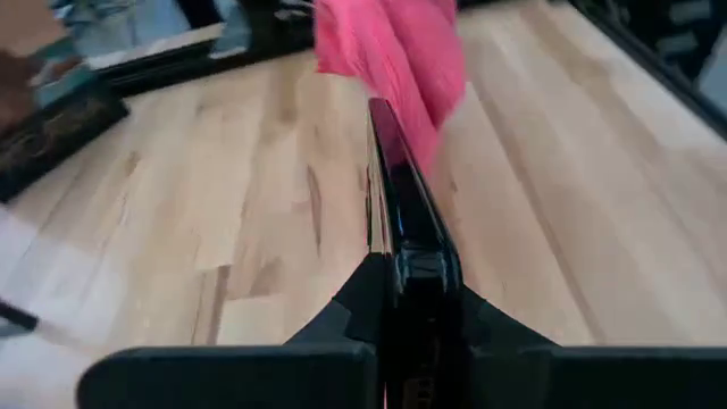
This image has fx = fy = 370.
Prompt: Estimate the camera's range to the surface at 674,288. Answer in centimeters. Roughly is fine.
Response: 20 cm

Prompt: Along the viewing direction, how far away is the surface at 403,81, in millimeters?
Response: 196 mm

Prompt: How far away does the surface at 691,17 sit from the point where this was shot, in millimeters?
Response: 493 mm

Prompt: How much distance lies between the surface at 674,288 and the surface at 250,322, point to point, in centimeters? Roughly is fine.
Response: 26 cm

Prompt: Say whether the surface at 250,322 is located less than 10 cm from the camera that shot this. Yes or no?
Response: No

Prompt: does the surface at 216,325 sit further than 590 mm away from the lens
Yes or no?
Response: No

